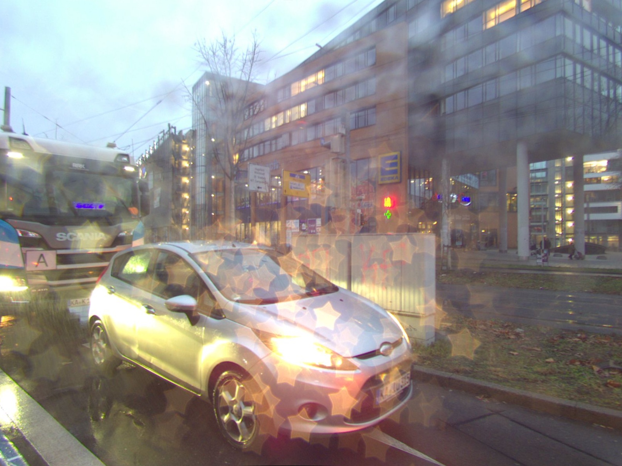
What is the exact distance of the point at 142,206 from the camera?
722cm

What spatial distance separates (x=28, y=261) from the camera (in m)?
5.49

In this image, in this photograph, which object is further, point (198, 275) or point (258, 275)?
point (198, 275)

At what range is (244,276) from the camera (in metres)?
4.39

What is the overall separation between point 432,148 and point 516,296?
101ft

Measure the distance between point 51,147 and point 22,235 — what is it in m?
1.41

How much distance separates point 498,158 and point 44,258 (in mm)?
42582

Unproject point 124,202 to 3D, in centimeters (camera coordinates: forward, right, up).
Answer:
(762, -376, 59)

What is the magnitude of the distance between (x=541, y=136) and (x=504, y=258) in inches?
400

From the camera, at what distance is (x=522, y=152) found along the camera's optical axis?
109 ft

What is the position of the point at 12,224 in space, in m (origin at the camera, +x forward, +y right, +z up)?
(5.36, -4.30, 0.12)

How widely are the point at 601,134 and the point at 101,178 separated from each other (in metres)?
39.1

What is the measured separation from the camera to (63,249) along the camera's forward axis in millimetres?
5802

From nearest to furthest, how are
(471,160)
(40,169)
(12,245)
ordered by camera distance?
1. (12,245)
2. (40,169)
3. (471,160)

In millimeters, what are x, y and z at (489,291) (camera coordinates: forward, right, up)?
(12545, 5610, -1805)

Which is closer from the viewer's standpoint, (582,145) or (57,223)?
(57,223)

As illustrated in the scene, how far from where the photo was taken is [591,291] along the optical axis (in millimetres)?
12780

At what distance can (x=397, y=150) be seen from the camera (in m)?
39.6

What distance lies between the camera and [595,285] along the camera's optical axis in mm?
14572

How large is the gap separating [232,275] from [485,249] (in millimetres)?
48078

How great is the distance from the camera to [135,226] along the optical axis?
6813mm

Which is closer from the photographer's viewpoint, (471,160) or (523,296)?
(523,296)

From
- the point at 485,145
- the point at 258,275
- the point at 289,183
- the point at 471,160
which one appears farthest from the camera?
the point at 471,160
